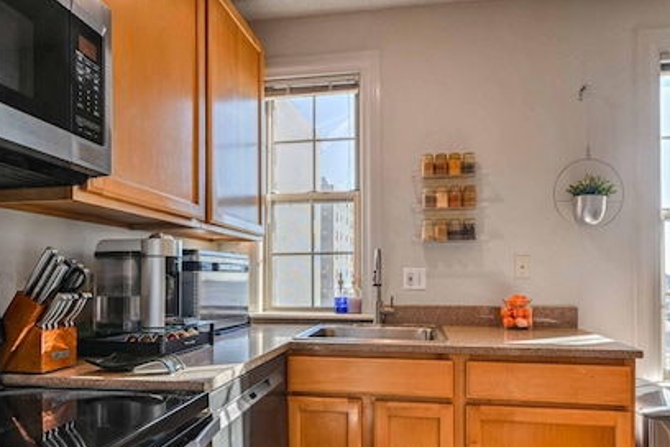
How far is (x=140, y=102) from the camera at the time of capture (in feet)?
4.81

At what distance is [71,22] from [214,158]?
0.84m

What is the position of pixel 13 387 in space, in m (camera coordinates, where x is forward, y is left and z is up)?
(1.18, 0.78, -0.40)

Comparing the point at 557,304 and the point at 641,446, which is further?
the point at 557,304

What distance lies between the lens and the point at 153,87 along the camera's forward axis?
60.7 inches

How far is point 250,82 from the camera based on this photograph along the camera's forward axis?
2.37 meters

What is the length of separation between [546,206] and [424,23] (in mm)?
1117

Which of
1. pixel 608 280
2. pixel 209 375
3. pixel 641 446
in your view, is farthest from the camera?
pixel 608 280

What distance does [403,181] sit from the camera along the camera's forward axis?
8.42ft

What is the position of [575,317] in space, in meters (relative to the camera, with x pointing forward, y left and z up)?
(2.31, -1.16, -0.46)

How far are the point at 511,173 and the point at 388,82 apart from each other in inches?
30.9

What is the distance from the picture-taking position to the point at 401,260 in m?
2.52

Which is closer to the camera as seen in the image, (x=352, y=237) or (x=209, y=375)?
(x=209, y=375)

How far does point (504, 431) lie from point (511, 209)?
116 centimetres

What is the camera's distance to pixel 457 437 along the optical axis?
5.56ft

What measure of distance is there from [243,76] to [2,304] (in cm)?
138

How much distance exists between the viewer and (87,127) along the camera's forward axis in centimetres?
113

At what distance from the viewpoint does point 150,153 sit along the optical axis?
151cm

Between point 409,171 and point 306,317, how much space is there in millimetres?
924

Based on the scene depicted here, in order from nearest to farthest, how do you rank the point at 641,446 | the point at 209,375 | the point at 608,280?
1. the point at 209,375
2. the point at 641,446
3. the point at 608,280

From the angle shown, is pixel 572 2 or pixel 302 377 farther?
pixel 572 2

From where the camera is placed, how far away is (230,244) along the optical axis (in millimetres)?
2736

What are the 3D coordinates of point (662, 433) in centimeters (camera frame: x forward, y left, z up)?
(163, -115, -73)
